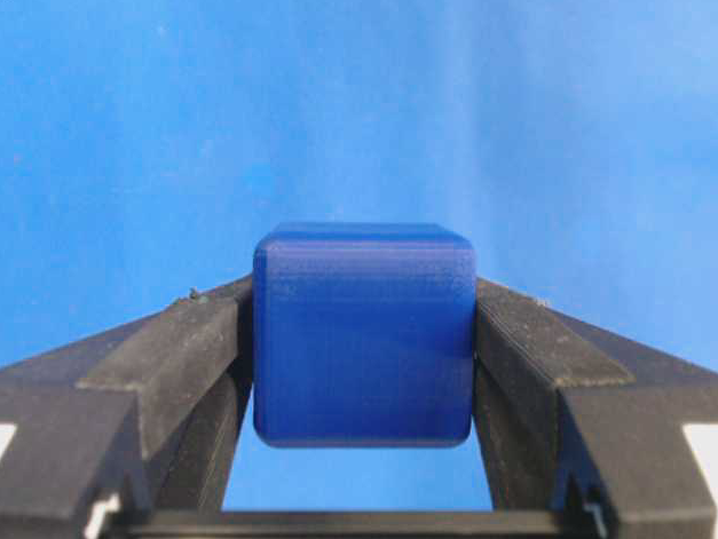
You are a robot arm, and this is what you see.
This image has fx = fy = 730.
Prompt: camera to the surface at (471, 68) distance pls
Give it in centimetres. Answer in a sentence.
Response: The distance from the camera to the surface at (471, 68) is 26.9 centimetres.

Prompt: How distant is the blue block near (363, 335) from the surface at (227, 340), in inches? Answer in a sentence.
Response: Measured point to point, the surface at (227, 340) and the blue block near (363, 335) are 0.9 inches apart.

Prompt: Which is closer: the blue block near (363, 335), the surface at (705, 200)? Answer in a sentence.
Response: In the depth comparison of the blue block near (363, 335) and the surface at (705, 200), the closer one is the blue block near (363, 335).

